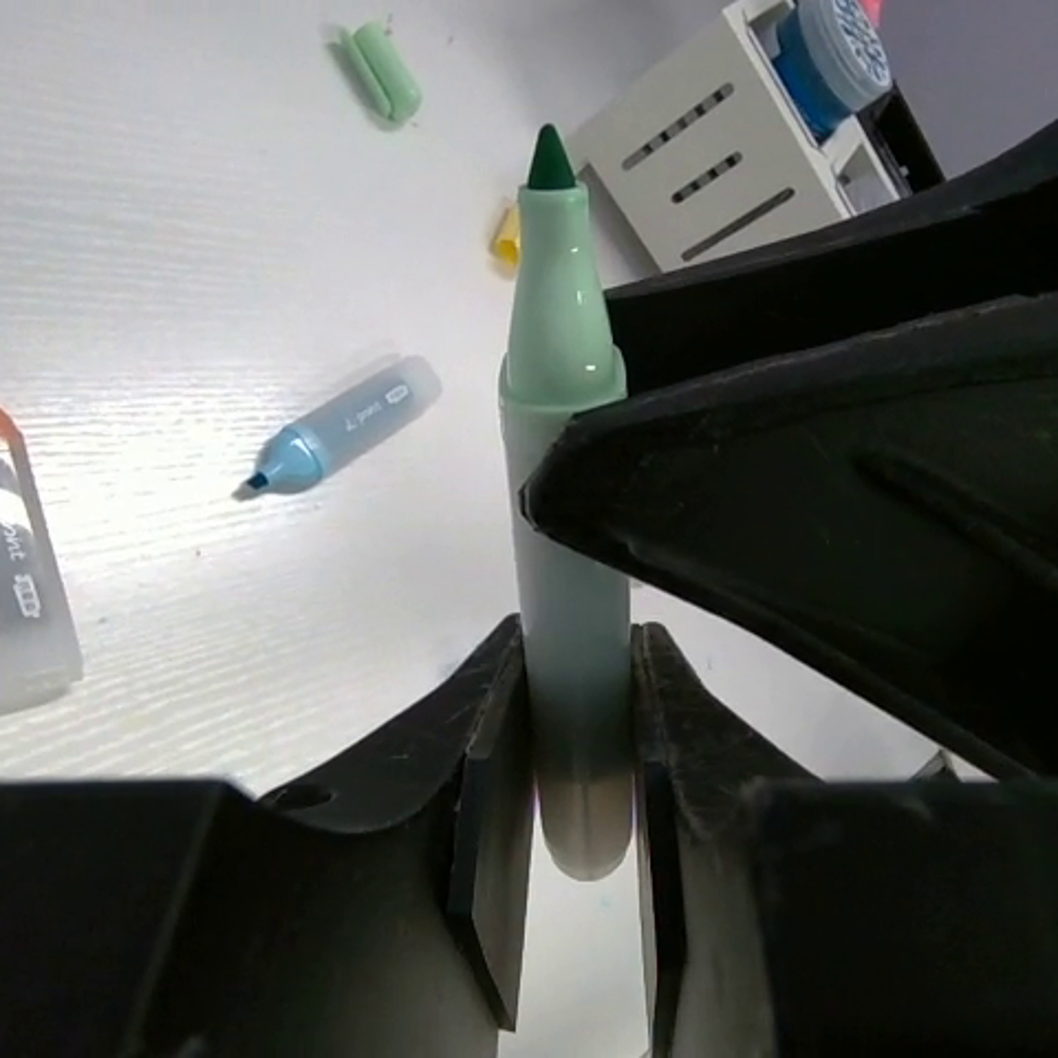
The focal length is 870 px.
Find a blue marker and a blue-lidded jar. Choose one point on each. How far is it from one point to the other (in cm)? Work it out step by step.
Blue marker: pixel (327, 439), depth: about 33.1 cm
Blue-lidded jar: pixel (829, 65), depth: about 43.5 cm
Offset in the image plane: about 29.9 cm
Depth offset = 43.5 - 33.1 = 10.4 cm
Distance = sqrt(offset in the image plane^2 + depth offset^2) = sqrt(29.9^2 + 10.4^2) = 31.7 cm
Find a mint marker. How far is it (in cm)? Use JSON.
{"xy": [560, 369], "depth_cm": 8.9}
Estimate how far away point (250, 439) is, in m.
0.317
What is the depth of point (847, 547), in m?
0.096
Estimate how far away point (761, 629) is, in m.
0.100
